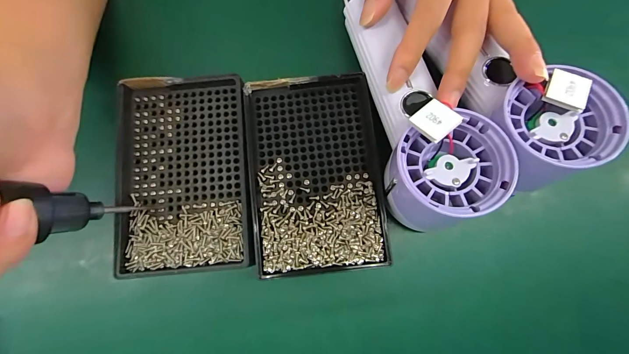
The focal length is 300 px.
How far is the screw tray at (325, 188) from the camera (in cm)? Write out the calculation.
Edge pixels: (304, 77), (324, 273)
Physical span: about 13.9 cm
Apparent span = sqrt((324 - 304)^2 + (273 - 77)^2) = 197 px
Depth = focal length * physical span / apparent span = 300 * 13.9 / 197 = 21.2 cm
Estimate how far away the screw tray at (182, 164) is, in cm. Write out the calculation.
Edge pixels: (179, 77), (179, 272)
Physical span: about 13.9 cm
Apparent span = 272 - 77 = 195 px
Depth = focal length * physical span / apparent span = 300 * 13.9 / 195 = 21.4 cm
